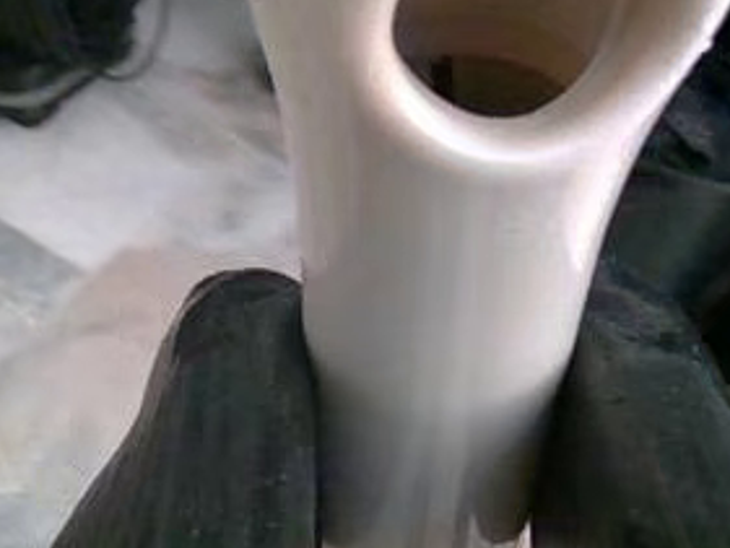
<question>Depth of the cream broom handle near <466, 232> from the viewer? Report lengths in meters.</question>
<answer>0.067 meters</answer>
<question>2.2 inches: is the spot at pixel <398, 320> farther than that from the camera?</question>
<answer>yes</answer>
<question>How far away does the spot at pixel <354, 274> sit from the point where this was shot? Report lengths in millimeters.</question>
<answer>72 millimeters</answer>
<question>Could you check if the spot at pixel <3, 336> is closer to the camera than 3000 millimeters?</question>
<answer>yes</answer>
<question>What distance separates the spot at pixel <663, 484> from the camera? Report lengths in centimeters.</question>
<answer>6.4 centimeters</answer>
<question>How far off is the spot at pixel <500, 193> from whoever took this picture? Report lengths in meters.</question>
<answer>0.065 meters</answer>
